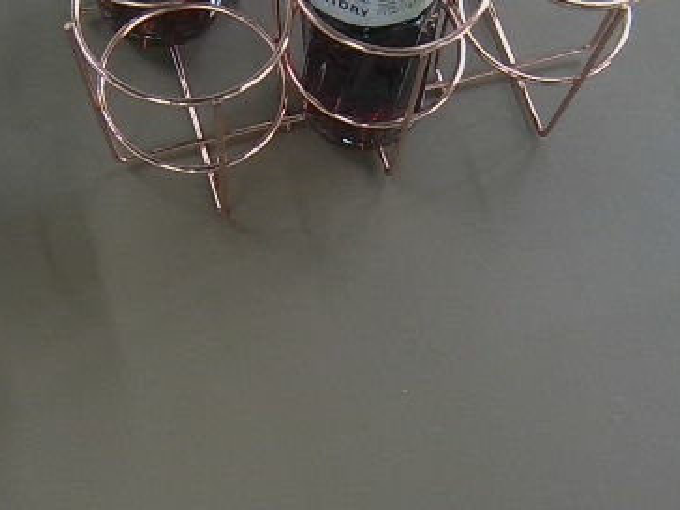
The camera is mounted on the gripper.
Give the 3D distance separating the spot at (120, 120) and the spot at (615, 424). Measure in centimeters. 29.5 centimeters.
Checking: how far is the spot at (613, 473) from my camera right now? Measure in centimeters. 41.8 centimeters.
Does the spot at (615, 424) sit beyond the 20 centimeters mark from the camera? Yes.
Please report the distance between the lens and the spot at (368, 300). Measure in centimeters. 43.8 centimeters.
Depth estimate for the spot at (424, 314), please. Measure in centimeters. 43.8 centimeters.
What's the range from the camera to the spot at (45, 179)? Measure in centimeters. 44.6 centimeters.
